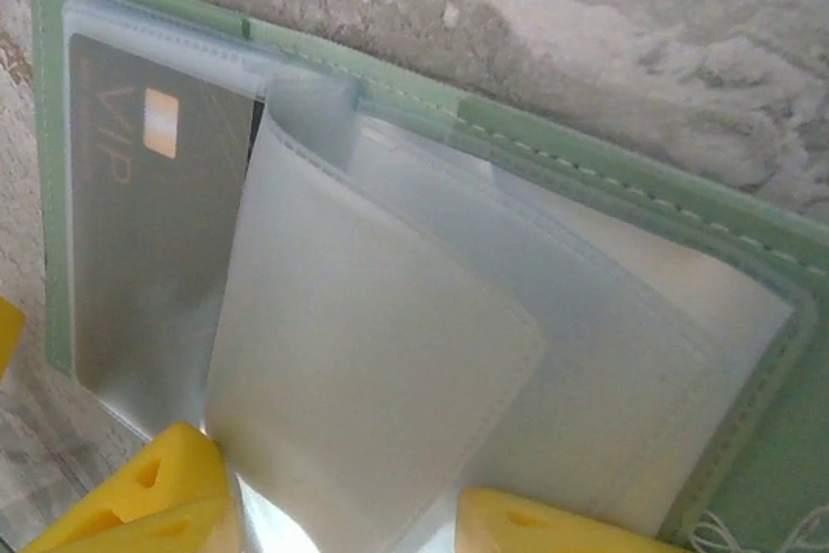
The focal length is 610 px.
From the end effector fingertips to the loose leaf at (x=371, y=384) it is 2.1 centimetres.
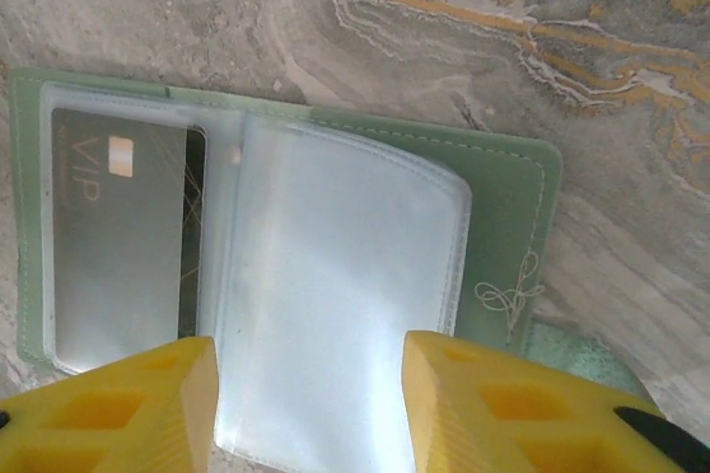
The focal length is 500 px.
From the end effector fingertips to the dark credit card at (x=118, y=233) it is 7.9 centimetres.
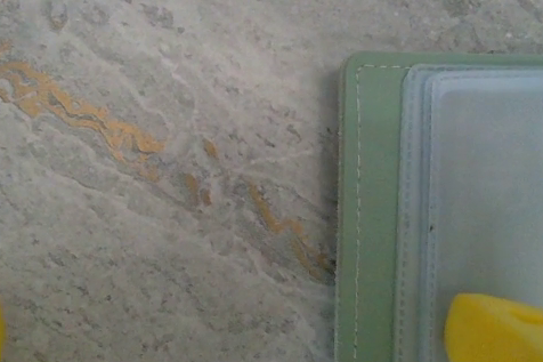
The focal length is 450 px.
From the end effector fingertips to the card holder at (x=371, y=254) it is 3.6 centimetres.
